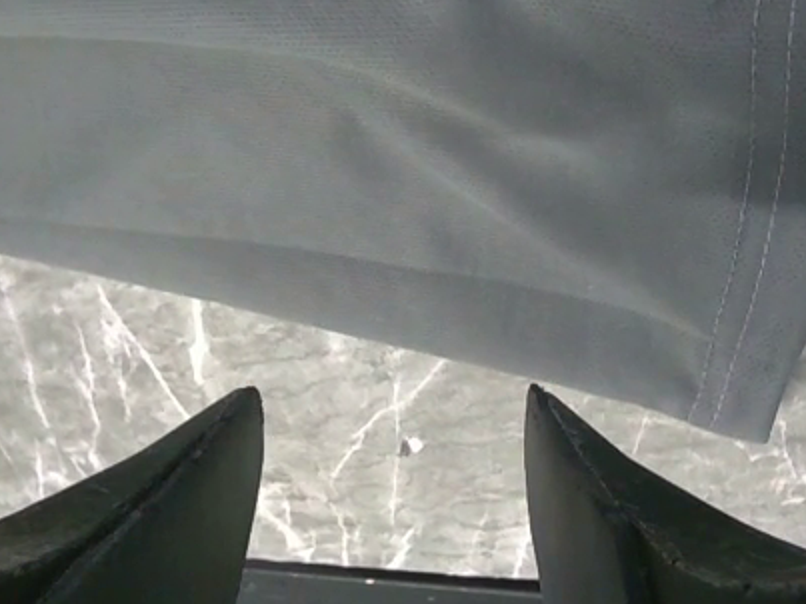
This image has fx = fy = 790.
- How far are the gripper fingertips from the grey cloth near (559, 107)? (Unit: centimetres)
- Around 8.5 centimetres, I'd say.
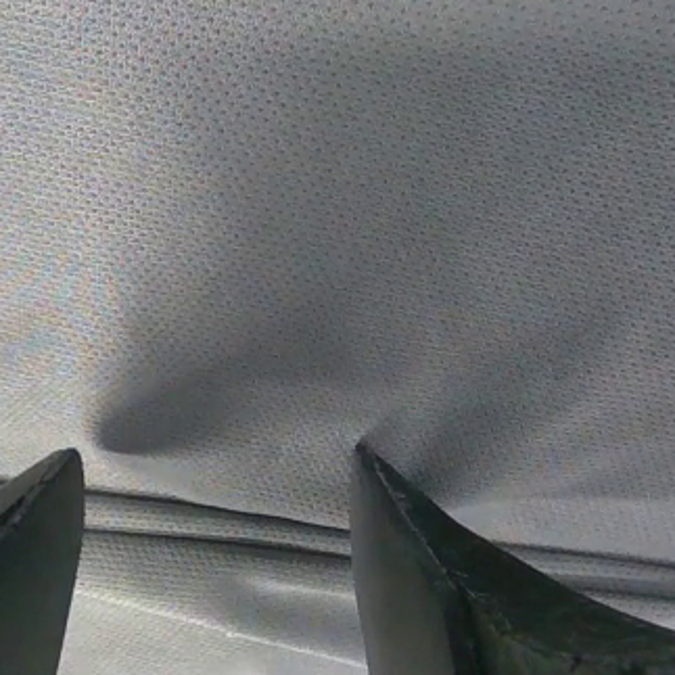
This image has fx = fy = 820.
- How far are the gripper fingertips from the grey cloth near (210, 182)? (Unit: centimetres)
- Around 5.6 centimetres, I'd say.
